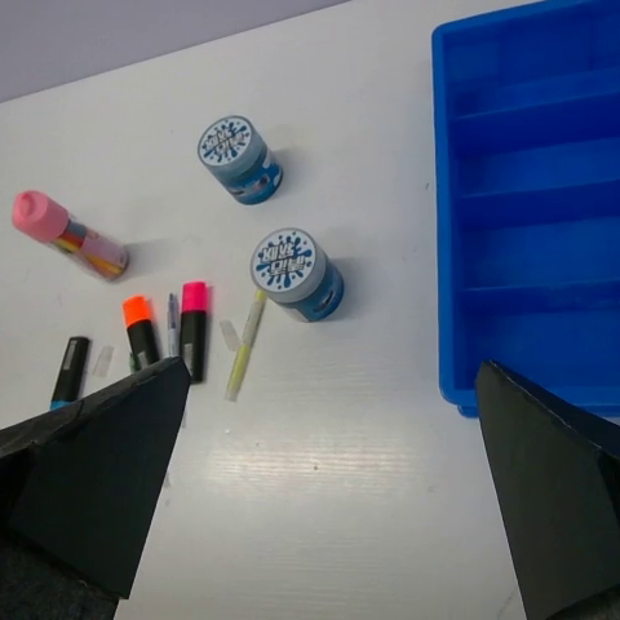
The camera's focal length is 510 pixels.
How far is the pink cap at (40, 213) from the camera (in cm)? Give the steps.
Actual size ≈ 3.9 cm
Endpoints: (28, 234), (49, 198)
Apparent size = √((49 − 28)² + (234 − 198)²) = 42 px
Depth = focal length × actual size ÷ apparent size = 510 × 3.9 ÷ 42 = 47.4 cm
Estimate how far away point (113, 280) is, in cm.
57.6
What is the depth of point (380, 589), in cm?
38.3
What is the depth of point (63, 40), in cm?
68.1
